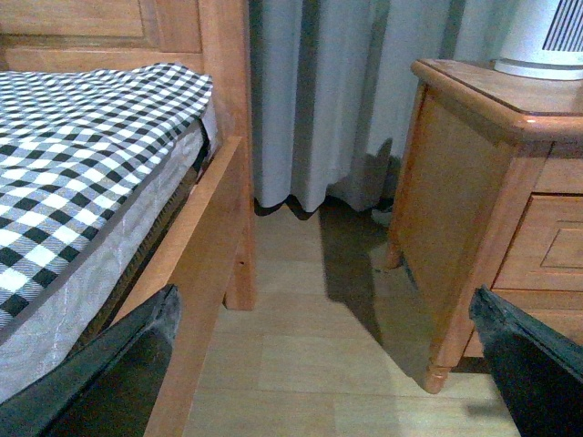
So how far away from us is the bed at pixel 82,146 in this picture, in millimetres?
276 mm

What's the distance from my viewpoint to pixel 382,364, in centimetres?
67.8 cm

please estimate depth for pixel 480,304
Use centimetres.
9.8 cm

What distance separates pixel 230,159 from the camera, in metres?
0.472 m

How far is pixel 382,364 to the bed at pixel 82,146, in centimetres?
61.2 cm

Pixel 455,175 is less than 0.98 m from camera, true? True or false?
true

